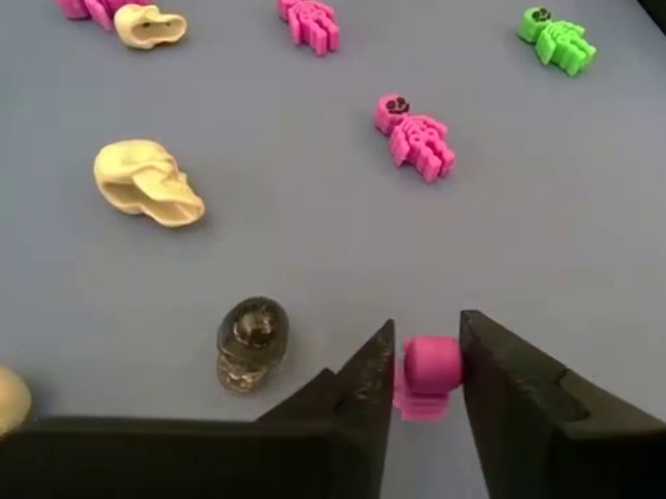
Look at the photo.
(1) distance camera pixel column 77, row 117
Report lengths in cm. Number only.
Solution: 17
(2) In this picture, how far from the camera is pixel column 122, row 211? Report lengths in cm. Number only.
Solution: 15
(3) depth of pixel column 348, row 187
Report lengths in cm. Number only.
Solution: 15
(4) What's the camera depth reading for pixel column 579, row 223? Report lengths in cm. Number only.
Solution: 15
(5) From this vantage point, how far off is pixel column 615, row 338? Report lengths in cm. Number only.
Solution: 13
(6) i need the depth for pixel column 665, row 272
Report lengths in cm. Number only.
Solution: 14
